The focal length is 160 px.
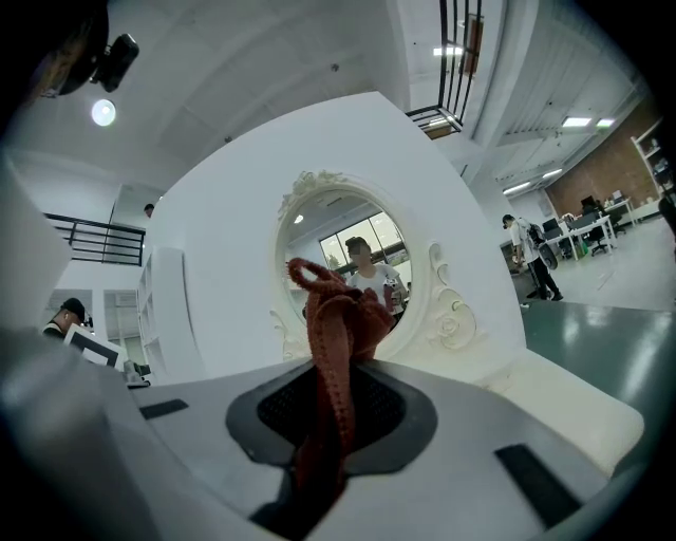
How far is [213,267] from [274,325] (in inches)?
19.39

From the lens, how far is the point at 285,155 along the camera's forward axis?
1.943ft

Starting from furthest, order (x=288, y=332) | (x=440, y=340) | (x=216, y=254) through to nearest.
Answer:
(x=216, y=254)
(x=288, y=332)
(x=440, y=340)

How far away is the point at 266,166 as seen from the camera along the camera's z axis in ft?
2.042

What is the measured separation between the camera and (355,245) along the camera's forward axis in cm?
50.5

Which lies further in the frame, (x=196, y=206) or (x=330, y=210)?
(x=196, y=206)

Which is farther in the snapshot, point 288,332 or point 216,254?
point 216,254

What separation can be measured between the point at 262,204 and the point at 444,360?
84.2 centimetres

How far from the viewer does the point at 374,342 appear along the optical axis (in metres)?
0.105

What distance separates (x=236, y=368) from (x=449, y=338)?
2.859 ft

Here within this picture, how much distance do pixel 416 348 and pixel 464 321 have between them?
0.147 meters

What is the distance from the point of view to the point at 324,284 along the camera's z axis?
0.343ft

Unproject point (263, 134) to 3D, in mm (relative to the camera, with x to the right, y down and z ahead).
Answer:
(-423, -780, 677)

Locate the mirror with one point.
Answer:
(354, 265)

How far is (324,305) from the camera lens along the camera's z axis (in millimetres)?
99

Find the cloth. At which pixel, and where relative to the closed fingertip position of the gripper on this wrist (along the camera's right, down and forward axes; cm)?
(336, 329), offset (0.5, -1.8, -1.1)

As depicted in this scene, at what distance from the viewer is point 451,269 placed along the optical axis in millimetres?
378

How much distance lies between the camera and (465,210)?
380mm

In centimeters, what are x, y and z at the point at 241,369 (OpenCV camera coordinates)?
(-44.9, 44.3, 60.0)
